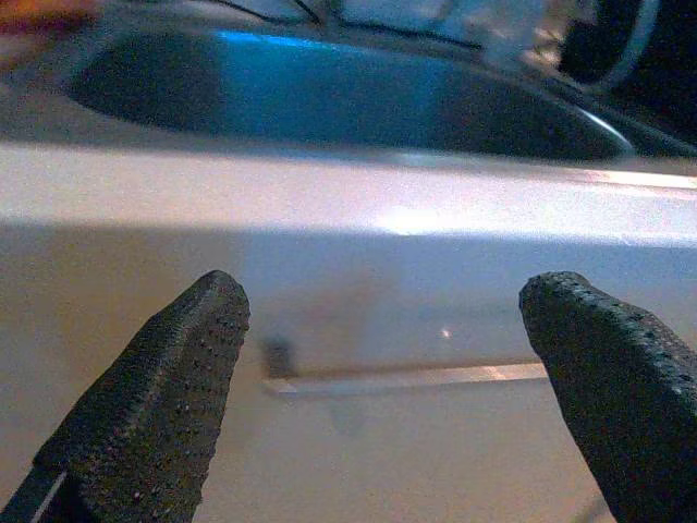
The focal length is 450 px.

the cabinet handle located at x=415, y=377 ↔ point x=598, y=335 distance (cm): 17.0
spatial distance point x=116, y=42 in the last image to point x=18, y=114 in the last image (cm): 23.1
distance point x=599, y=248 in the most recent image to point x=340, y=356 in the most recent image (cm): 13.7
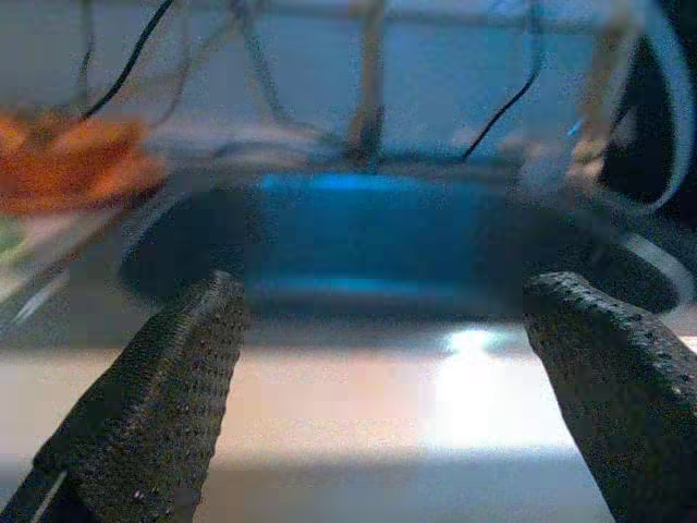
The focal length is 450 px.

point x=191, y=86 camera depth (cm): 58.6
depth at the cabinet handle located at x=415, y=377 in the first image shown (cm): 23.7
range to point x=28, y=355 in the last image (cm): 21.8
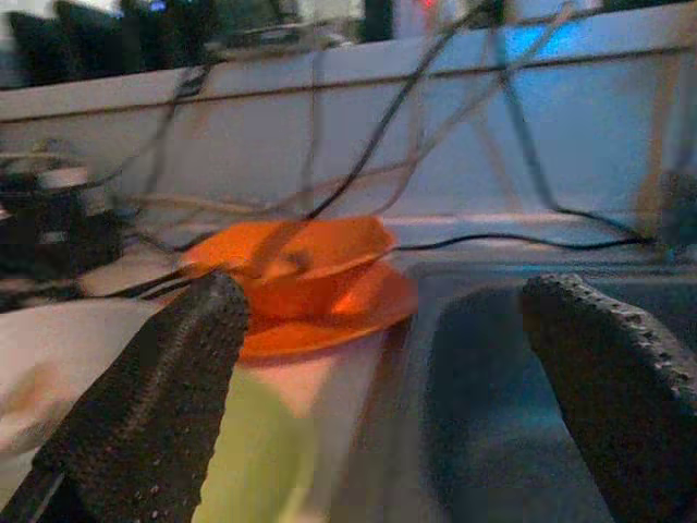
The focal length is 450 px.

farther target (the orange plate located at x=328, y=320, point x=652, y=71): point x=652, y=71
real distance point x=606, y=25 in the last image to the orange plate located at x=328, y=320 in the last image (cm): 37.3
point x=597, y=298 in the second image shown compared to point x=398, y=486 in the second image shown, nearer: point x=597, y=298 in the second image shown
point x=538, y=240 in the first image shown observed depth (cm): 20.0
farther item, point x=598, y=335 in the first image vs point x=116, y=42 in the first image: point x=116, y=42 in the first image
